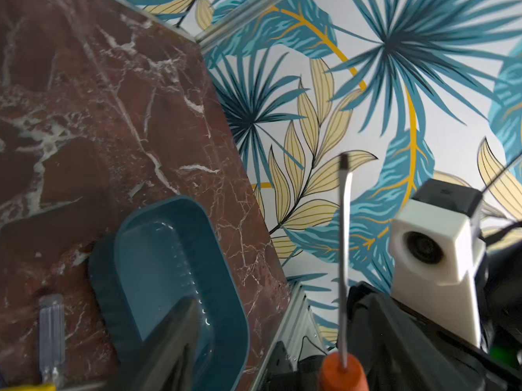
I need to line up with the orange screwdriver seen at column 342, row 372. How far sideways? Roughly 2 cm to the right for the orange screwdriver seen at column 342, row 372.
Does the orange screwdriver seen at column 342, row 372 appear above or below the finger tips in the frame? In the frame, the orange screwdriver seen at column 342, row 372 is below the finger tips.
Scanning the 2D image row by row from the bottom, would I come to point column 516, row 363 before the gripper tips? Yes.
